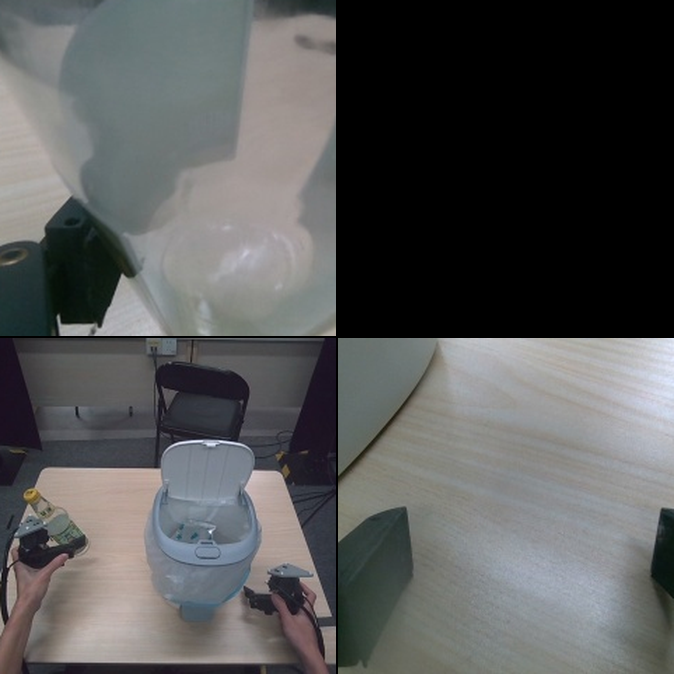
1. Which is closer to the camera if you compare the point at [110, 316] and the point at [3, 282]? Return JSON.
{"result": "point at [3, 282]"}
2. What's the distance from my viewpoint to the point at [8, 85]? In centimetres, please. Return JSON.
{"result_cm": 31}
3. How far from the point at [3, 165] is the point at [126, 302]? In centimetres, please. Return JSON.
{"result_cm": 13}
